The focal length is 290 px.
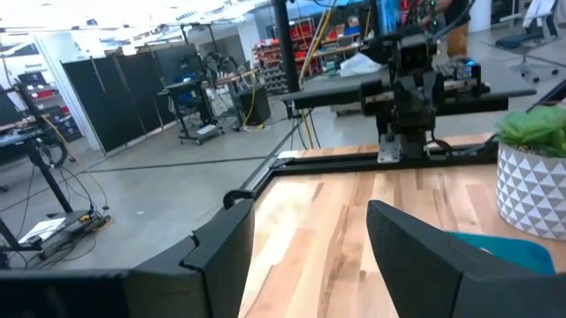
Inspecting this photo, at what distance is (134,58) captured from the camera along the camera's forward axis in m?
4.740

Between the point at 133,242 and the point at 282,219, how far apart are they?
2.198m

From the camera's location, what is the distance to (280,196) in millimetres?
704

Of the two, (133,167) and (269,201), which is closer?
(269,201)

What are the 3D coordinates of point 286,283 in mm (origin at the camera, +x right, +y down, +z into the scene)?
(2, 189, 441)

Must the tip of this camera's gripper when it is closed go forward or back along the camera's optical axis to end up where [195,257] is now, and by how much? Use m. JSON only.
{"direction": "back", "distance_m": 0.047}

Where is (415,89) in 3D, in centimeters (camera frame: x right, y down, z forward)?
(20.8, -11.6, 45.6)

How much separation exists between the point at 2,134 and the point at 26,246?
0.935 meters

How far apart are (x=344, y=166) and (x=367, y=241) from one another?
0.911 feet

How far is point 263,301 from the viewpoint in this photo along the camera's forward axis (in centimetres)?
42.1

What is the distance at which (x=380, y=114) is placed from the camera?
1.723ft

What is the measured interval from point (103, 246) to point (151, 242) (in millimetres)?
498

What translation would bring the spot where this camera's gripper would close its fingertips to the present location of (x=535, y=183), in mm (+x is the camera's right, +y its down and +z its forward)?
(323, 10, 268)

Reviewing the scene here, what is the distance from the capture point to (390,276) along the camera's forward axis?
8.8 cm

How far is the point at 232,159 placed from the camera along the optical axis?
3.611 metres

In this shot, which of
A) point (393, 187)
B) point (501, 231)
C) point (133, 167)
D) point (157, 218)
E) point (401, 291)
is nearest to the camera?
point (401, 291)

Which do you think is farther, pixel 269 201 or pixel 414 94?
pixel 269 201

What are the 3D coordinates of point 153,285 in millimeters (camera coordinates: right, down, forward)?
(-19, 18, 41)

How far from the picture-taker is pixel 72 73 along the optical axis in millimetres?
4173

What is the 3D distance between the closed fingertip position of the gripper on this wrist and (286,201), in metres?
0.569

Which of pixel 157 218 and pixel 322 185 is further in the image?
pixel 157 218

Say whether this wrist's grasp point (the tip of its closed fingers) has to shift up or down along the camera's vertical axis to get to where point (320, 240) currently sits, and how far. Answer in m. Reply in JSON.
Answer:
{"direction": "down", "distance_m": 0.124}

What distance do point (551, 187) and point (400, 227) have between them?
423 mm

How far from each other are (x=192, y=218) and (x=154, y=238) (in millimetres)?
330

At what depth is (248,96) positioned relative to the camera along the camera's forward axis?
4392mm

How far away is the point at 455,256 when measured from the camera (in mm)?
63

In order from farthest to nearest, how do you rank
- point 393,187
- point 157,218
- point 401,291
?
point 157,218, point 393,187, point 401,291
